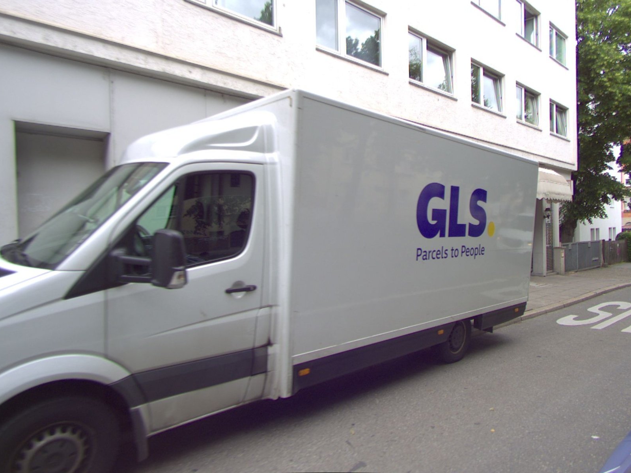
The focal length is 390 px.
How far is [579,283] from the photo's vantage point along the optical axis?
37.6 ft

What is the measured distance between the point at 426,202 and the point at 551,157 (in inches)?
488

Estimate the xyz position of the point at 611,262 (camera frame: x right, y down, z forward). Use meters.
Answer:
(15.40, 1.31, 19.71)

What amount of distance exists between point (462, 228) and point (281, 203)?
246 centimetres

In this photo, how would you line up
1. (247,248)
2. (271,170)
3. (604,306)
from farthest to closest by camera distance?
(604,306), (271,170), (247,248)

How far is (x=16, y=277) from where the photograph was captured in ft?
7.36

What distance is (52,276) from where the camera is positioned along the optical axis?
2.28 meters

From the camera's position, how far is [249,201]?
3.01 meters

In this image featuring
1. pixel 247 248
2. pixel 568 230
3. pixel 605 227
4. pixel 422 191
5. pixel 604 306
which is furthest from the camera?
pixel 605 227

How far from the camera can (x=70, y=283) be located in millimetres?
2320

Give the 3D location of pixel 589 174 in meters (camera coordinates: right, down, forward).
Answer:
(14.55, -3.19, 20.14)

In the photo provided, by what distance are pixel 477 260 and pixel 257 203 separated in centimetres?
311

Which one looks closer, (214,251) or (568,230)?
(214,251)

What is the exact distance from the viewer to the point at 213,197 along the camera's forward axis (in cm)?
283

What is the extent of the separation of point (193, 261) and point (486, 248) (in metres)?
3.85

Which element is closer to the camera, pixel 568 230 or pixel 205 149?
pixel 205 149

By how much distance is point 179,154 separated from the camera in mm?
2785

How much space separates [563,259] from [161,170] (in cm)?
1652

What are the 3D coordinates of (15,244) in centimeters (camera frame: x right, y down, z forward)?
(-219, 6, 297)

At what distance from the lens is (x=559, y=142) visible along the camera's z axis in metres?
14.4

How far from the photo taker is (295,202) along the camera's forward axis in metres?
3.12

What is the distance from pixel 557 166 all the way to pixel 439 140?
1323cm

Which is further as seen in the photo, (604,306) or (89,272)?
(604,306)
